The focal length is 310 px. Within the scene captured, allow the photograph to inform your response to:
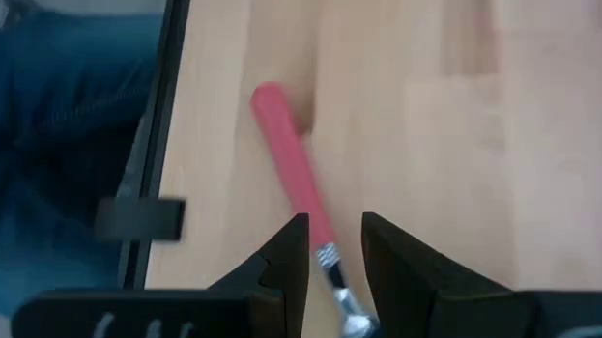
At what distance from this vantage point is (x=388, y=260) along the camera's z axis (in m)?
0.079

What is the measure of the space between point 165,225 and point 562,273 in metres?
0.191

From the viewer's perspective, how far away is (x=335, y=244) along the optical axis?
151mm

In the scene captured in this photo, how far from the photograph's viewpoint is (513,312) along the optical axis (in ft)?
0.125

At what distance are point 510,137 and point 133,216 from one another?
7.97 inches

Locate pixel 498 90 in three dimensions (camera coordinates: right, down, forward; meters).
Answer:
(0.097, -0.039, 0.153)

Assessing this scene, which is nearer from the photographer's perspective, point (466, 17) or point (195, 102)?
point (466, 17)

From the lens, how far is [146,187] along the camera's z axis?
0.629 ft

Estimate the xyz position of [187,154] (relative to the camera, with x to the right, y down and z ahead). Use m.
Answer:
(-0.068, -0.008, 0.189)

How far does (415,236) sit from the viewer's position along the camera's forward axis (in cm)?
14.5

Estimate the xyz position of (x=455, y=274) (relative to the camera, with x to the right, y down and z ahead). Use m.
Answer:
(0.032, 0.022, 0.063)

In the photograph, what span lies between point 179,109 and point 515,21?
196 mm

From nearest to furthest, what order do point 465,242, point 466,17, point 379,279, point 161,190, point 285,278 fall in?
point 285,278
point 379,279
point 465,242
point 466,17
point 161,190

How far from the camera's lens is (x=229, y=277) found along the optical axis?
0.208 ft

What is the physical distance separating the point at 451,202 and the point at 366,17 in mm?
115

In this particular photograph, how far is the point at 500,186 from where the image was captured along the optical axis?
141 millimetres

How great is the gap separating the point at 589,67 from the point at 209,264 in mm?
211

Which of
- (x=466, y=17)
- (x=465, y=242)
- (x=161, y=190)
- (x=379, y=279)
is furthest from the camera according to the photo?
(x=161, y=190)

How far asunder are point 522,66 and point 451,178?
6.7 cm

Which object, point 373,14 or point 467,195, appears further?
point 373,14

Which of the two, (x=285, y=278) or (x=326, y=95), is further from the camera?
(x=326, y=95)

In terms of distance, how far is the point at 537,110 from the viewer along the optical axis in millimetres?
146

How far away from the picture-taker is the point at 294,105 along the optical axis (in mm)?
180
